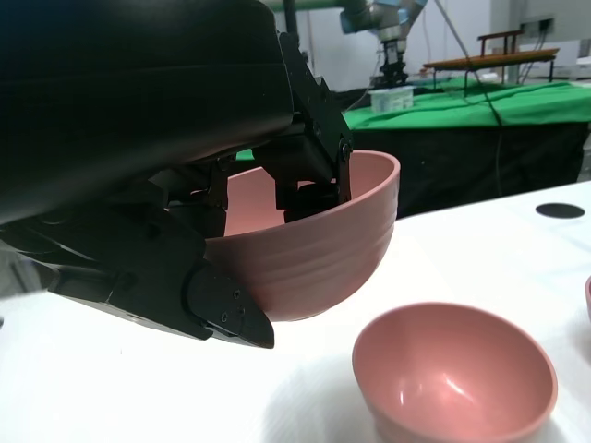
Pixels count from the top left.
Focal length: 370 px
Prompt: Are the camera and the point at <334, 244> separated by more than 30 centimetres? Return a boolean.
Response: False

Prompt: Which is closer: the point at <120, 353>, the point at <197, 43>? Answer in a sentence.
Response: Checking the point at <120, 353> against the point at <197, 43>, the one with less depth is the point at <197, 43>.

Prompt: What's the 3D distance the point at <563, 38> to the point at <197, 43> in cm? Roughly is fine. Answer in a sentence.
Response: The real-world distance between the point at <563, 38> and the point at <197, 43> is approximately 149 centimetres.

